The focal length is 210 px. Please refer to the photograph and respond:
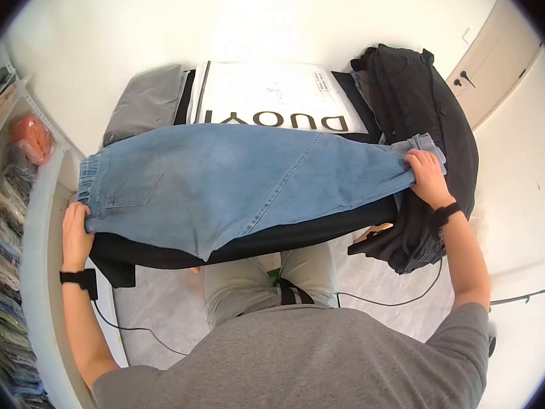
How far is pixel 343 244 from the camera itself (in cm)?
119.7

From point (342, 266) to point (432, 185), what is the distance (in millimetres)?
907

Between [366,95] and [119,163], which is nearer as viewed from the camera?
[119,163]

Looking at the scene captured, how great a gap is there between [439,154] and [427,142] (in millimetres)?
44

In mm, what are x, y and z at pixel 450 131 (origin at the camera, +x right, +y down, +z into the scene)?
(520, -221, 420)

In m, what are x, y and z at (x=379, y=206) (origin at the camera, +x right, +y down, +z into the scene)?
(0.261, 0.003, 0.464)

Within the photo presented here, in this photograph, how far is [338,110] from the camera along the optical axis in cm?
53.5

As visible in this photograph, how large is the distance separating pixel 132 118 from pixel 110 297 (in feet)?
2.98

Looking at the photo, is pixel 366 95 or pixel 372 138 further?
pixel 366 95

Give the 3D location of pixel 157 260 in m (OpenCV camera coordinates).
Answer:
(-0.302, 0.144, 0.475)

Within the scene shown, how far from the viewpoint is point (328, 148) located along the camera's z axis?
0.46 m

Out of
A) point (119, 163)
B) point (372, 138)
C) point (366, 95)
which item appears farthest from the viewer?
point (366, 95)

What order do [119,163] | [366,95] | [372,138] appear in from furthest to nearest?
[366,95] → [372,138] → [119,163]

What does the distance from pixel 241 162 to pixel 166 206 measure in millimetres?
167

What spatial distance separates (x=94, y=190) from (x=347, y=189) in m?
0.56

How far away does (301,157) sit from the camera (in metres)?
0.43

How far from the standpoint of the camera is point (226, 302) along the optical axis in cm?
49.5

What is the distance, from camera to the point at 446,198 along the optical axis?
12.62 inches

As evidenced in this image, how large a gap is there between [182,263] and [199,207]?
21.0cm

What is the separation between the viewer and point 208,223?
0.35m

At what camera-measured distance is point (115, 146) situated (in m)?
0.38

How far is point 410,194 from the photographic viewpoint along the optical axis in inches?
16.35
